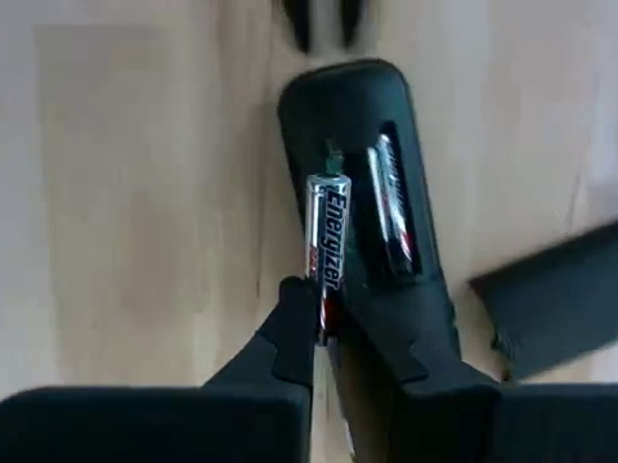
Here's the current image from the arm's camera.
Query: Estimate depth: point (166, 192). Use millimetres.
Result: 137 millimetres
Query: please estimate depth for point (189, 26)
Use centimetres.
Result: 13 centimetres
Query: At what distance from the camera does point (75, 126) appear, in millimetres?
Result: 132 millimetres
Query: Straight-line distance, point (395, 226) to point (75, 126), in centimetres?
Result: 11 centimetres
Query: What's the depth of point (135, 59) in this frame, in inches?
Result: 5 inches
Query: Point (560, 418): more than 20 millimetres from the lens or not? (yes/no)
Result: yes
